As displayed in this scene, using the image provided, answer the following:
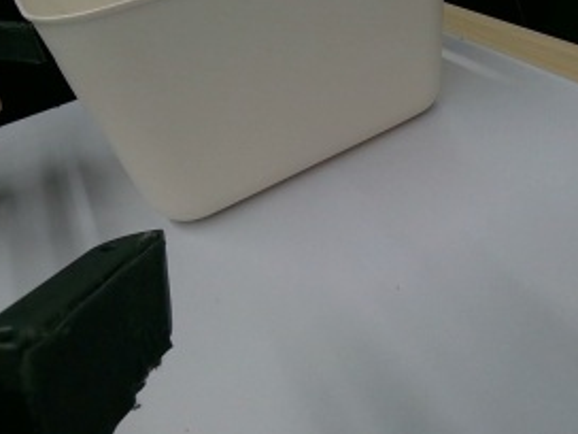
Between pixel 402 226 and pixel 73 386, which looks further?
pixel 402 226

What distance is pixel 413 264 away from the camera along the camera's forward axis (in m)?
0.259

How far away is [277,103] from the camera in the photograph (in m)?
0.289

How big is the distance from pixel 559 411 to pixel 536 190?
0.143m

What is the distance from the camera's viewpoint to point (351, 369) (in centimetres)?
22.3

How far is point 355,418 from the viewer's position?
20.6 cm

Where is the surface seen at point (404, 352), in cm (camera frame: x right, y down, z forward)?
(5.7, 6.6, 22.2)

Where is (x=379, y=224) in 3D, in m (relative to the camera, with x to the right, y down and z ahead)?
(0.058, 0.005, 0.288)

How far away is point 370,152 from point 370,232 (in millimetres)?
83

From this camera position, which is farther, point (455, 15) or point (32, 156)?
point (455, 15)

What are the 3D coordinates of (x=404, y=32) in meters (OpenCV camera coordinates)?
(0.078, -0.124, 0.301)

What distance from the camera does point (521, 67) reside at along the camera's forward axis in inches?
14.96

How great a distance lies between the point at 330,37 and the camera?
278 mm

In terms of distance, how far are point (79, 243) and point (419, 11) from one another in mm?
282

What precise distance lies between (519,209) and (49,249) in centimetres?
31.7

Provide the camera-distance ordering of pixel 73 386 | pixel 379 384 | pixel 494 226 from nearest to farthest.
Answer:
1. pixel 73 386
2. pixel 379 384
3. pixel 494 226

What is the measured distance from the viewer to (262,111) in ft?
0.948

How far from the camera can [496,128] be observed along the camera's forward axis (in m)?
0.329

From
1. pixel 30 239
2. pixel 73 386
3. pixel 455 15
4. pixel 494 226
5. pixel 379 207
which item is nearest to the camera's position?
pixel 73 386

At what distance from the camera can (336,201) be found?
313mm

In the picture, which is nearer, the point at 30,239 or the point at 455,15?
the point at 30,239

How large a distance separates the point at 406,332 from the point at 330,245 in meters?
0.078

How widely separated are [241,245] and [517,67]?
0.936 ft
